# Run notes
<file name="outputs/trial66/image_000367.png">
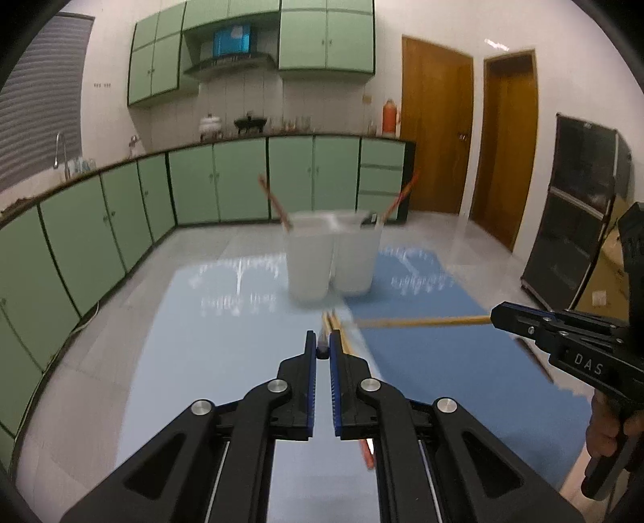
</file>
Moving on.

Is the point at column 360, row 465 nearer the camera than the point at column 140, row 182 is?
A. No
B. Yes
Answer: B
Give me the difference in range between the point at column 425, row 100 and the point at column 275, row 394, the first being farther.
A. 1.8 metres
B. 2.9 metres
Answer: A
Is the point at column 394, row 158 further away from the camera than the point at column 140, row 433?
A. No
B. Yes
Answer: B
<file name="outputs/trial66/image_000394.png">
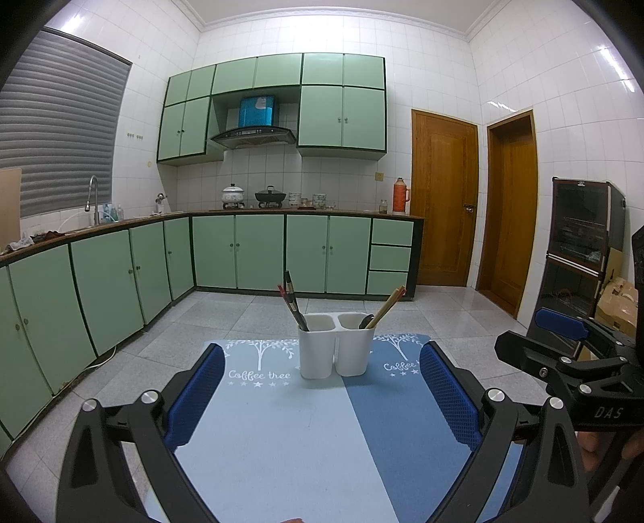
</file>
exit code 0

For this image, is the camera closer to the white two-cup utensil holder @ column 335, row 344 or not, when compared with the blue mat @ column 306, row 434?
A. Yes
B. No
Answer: B
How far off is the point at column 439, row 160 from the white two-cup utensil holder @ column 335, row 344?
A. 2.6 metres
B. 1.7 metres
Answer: A
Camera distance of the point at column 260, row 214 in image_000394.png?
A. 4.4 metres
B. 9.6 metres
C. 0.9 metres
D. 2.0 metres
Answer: D
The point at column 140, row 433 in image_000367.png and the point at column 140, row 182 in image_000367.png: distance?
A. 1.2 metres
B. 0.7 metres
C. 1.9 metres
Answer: C
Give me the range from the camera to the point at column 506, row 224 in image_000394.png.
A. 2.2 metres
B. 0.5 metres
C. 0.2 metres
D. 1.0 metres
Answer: A
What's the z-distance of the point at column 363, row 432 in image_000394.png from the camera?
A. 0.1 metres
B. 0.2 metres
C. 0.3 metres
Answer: C
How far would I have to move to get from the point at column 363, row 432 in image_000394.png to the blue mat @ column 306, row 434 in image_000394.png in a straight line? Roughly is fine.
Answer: 0.1 metres
